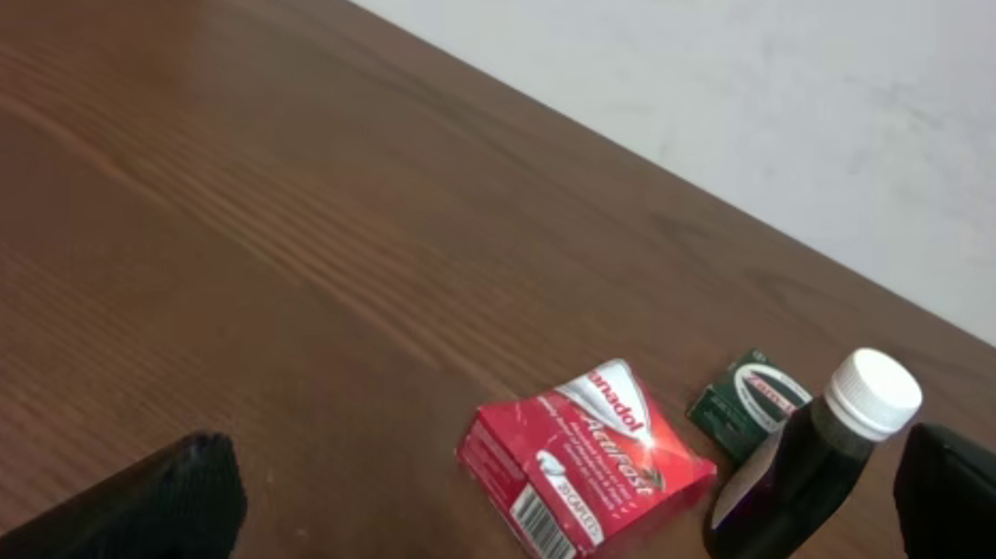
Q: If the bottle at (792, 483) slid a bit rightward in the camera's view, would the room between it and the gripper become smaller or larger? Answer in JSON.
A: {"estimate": "larger"}
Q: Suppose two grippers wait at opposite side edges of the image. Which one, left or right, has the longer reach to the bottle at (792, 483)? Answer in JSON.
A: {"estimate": "left"}
